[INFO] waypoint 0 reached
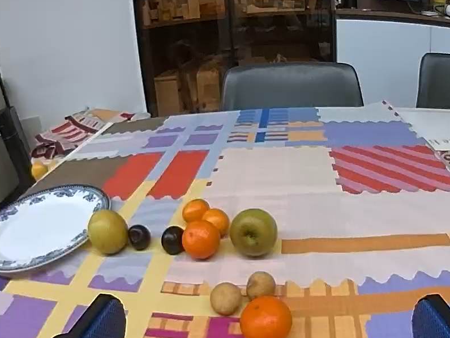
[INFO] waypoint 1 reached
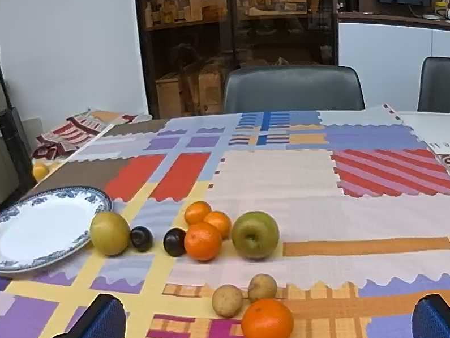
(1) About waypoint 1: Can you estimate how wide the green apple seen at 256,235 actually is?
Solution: 49 mm wide.
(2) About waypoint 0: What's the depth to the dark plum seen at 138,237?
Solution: 367 mm from the camera.
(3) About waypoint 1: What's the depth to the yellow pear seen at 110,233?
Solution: It's 353 mm away.
